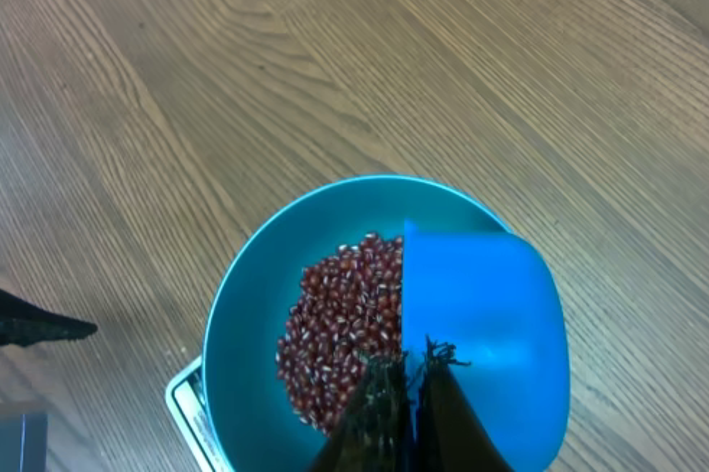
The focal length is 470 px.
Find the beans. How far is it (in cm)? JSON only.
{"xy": [335, 331], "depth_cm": 26.6}
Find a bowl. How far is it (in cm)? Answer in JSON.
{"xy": [237, 342], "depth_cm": 24.1}
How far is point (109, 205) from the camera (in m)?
0.36
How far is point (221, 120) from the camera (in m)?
0.38
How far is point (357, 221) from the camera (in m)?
0.27
